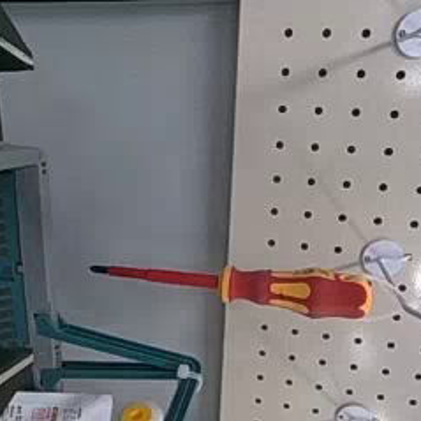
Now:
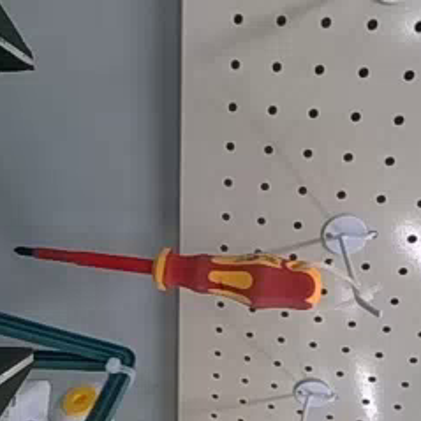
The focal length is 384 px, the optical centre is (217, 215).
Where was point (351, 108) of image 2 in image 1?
[384, 144]
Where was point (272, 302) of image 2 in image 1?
[328, 310]
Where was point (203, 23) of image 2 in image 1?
[255, 76]
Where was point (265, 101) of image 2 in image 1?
[308, 139]
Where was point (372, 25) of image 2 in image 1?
[400, 75]
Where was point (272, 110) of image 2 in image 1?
[314, 147]
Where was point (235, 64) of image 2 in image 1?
[282, 108]
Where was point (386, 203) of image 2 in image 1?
[419, 228]
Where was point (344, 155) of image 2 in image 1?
[379, 186]
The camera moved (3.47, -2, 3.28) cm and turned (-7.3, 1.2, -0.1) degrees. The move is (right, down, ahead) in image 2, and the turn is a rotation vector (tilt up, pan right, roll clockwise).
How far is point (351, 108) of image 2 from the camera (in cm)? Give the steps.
Match in image 1: (384, 144)
Lens distortion: small
Without the rotation = (384, 144) rotated by (7.3, -1.2, 0.1) degrees = (380, 93)
Parallax in x = 380 - 351 = 29 px
Pixels from centre = 380 - 217 = 163 px
Depth = (focal length * move right - pixels from centre * move ahead) / parallax = (384 * 3.47 - 163 * 3.28) / 29 = (1332.48 - 534.64) / 29 = 797.84 / 29 = 27.5 cm
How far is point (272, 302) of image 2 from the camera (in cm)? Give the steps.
Match in image 1: (328, 310)
Lens distortion: small
Without the rotation = (328, 310) rotated by (7.3, -1.2, 0.1) degrees = (317, 259)
Parallax in x = 317 - 272 = 45 px
Pixels from centre = 317 - 217 = 100 px
Depth = (focal length * move right - pixels from centre * move ahead) / parallax = (384 * 3.47 - 100 * 3.28) / 45 = (1332.48 - 328) / 45 = 1004.48 / 45 = 22.3 cm
